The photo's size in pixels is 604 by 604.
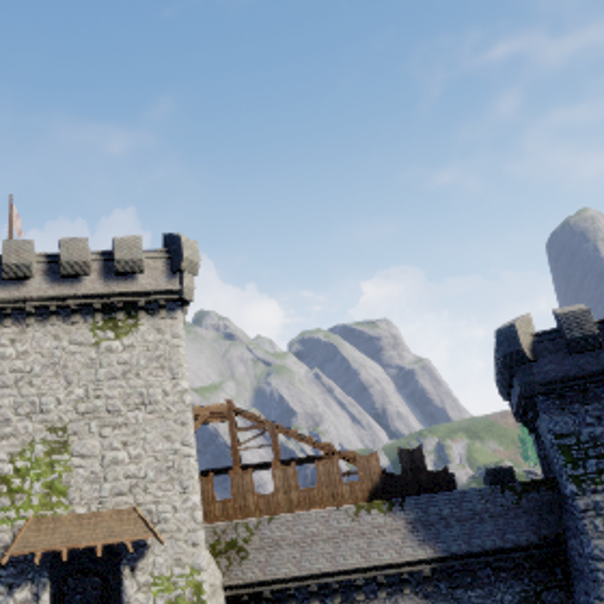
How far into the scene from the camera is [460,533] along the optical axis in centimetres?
3227

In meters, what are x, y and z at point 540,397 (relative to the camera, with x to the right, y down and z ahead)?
(10.35, 4.08, 32.51)

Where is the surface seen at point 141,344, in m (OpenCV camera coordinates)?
(-7.60, 1.85, 31.67)

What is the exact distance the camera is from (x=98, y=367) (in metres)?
30.8

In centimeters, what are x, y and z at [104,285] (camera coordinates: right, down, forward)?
(-939, -84, 3159)

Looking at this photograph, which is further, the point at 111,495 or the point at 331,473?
the point at 331,473

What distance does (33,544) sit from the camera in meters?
27.1

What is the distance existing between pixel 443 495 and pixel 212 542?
10.6 metres

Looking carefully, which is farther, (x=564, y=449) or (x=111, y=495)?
(x=564, y=449)

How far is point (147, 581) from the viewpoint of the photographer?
2848 centimetres

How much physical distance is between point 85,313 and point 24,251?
4.00 m

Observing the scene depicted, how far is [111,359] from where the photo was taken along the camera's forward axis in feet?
102

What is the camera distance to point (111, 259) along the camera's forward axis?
105 ft

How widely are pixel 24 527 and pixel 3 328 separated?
851cm

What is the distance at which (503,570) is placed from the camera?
32335mm

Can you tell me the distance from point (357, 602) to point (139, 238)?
18939 mm

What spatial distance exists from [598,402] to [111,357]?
70.5ft

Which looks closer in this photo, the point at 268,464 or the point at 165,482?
the point at 165,482

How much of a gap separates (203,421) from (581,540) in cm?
1817

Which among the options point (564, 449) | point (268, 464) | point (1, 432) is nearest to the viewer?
point (1, 432)

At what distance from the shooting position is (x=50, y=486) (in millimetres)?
28569

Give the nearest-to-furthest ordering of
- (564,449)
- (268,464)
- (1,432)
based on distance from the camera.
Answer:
(1,432) < (564,449) < (268,464)

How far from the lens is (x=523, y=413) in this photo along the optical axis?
38012mm
